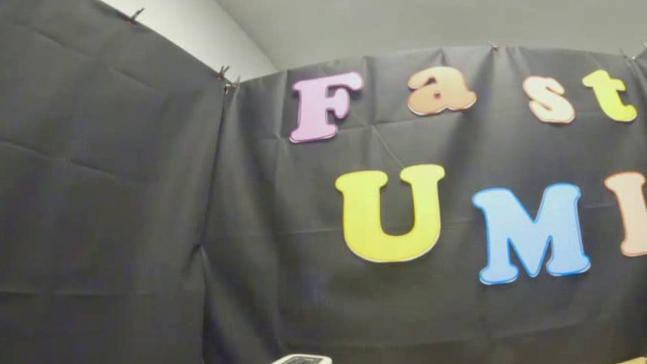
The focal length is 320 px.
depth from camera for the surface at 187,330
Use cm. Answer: 88.2 cm.
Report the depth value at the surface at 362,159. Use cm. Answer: 107.0 cm.
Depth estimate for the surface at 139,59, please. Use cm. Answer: 102.0 cm.
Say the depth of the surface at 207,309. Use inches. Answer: 39.9 in.
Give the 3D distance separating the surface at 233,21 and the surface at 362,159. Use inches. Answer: 86.3 in.
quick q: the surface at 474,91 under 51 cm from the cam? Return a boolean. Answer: False
